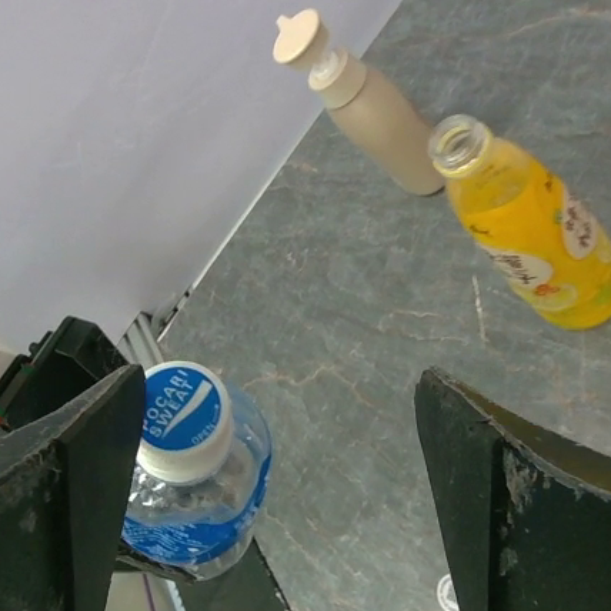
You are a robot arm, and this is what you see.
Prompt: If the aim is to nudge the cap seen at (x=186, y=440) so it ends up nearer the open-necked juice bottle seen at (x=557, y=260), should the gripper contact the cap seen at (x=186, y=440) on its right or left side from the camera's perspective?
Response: left

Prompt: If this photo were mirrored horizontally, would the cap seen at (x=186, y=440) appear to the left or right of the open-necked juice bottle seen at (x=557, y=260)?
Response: right

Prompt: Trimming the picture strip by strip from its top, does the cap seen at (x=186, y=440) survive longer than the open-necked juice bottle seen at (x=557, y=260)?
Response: yes

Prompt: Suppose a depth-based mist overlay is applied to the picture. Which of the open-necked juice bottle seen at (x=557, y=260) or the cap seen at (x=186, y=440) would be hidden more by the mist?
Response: the open-necked juice bottle

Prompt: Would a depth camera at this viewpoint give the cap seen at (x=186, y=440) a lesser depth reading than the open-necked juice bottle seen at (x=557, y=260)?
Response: yes

